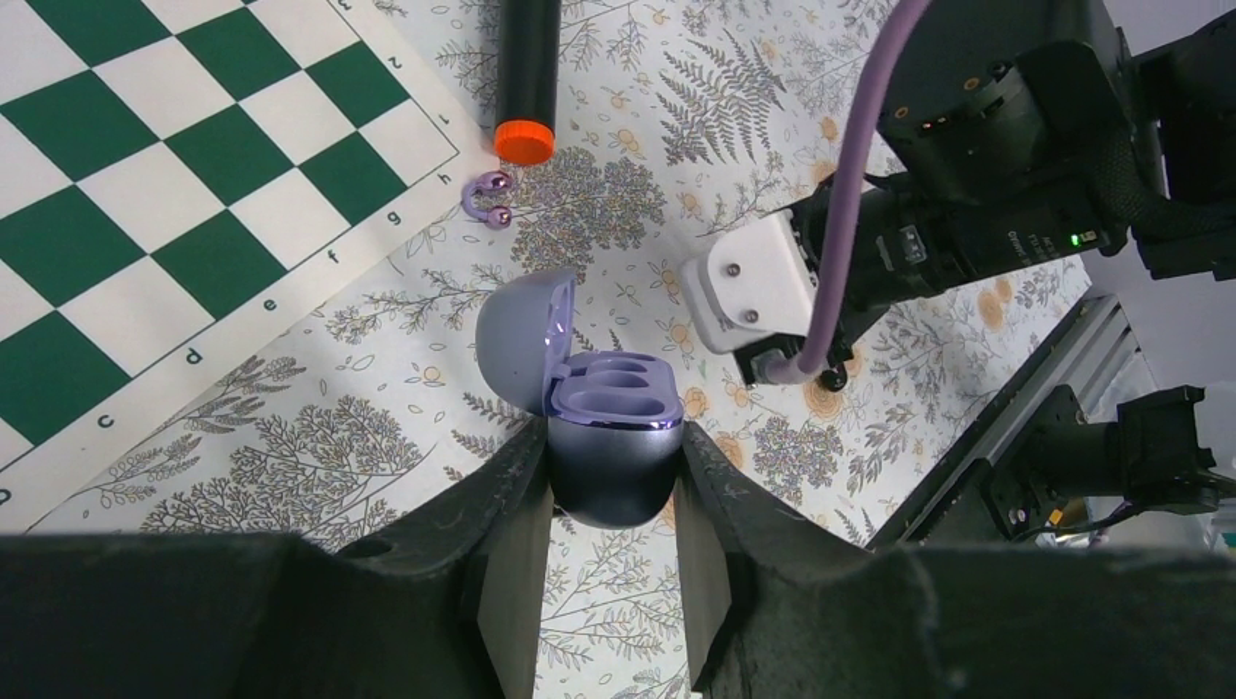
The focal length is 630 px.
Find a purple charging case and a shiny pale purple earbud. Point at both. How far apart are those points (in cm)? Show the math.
Purple charging case: pixel (602, 393), depth ~ 12.5 cm
Shiny pale purple earbud: pixel (491, 182), depth ~ 33.7 cm
Offset in the image plane ~ 12.1 cm
Depth offset = 33.7 - 12.5 = 21.2 cm
Straight-line distance = sqrt(offset in the image plane**2 + depth offset**2) = sqrt(12.1**2 + 21.2**2) = 24.4 cm
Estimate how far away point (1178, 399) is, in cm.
46.1
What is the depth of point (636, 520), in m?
0.125
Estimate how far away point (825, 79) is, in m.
0.534
